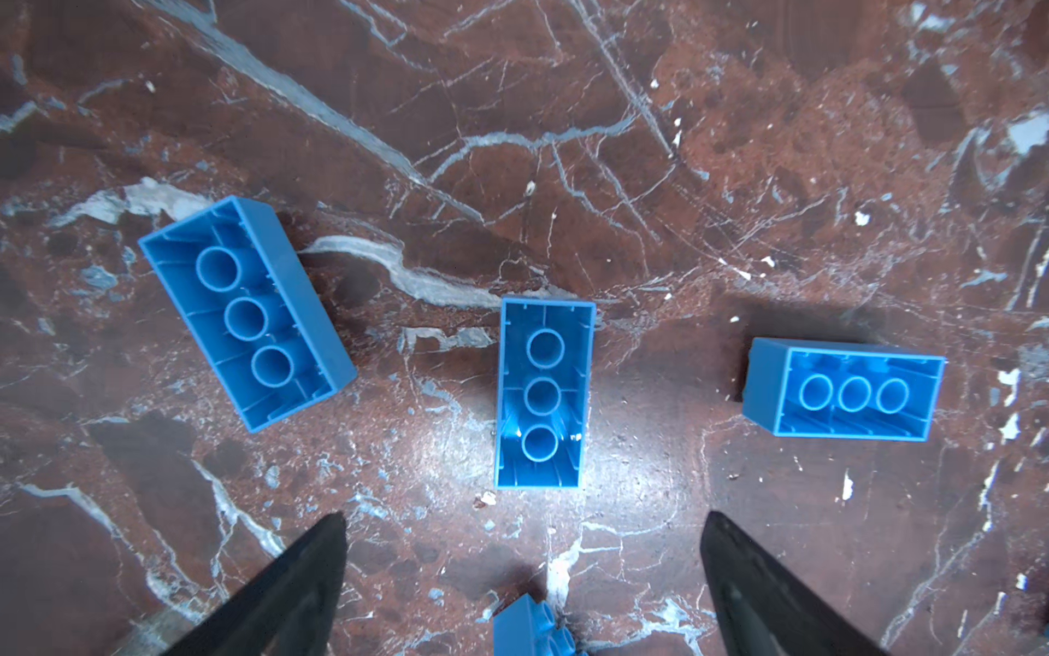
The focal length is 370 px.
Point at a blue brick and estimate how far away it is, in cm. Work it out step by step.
Pixel: (548, 329)
Endpoints: (540, 487), (549, 300)
Span in the image = sqrt((549 - 540)^2 + (487 - 300)^2) = 187 px
True span ≈ 6.3 cm
Depth = focal length * true span / span in the image = 370 * 6.3 / 187 = 12.5 cm
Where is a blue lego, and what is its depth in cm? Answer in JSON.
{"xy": [224, 261], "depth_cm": 11.8}
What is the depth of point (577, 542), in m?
0.163
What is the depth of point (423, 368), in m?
0.146
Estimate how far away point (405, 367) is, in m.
0.145
